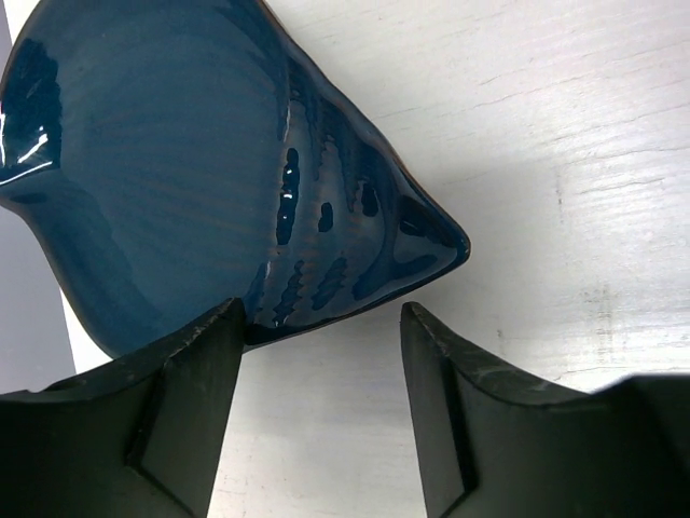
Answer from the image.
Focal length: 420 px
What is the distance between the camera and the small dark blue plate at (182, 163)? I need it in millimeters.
About 172 mm

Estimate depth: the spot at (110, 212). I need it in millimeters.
About 186 mm

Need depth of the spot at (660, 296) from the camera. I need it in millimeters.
About 126 mm

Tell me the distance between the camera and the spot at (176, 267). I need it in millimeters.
About 176 mm

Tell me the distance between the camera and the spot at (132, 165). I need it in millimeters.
About 180 mm

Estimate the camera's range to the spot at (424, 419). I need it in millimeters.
About 107 mm

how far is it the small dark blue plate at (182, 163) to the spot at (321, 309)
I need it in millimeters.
About 85 mm

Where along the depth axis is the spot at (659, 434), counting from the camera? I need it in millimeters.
About 33 mm

